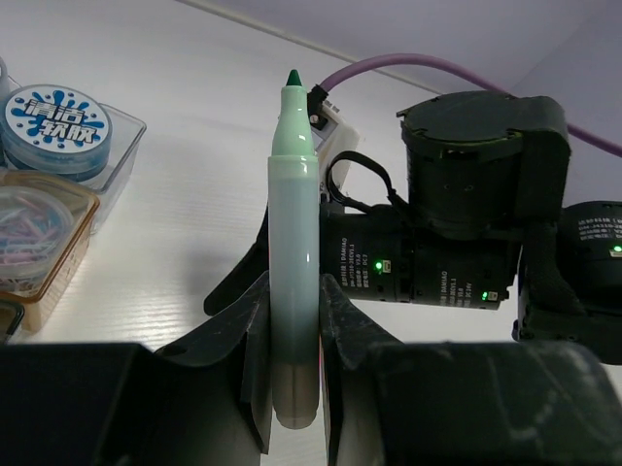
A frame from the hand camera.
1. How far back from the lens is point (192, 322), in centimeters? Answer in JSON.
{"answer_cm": 30.0}
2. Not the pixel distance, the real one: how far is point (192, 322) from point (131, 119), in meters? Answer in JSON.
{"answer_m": 0.164}
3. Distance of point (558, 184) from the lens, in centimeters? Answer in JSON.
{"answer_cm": 16.7}
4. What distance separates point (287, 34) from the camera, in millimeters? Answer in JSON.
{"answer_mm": 601}
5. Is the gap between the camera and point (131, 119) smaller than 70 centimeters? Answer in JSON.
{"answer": true}
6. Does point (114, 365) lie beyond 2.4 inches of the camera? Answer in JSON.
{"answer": false}
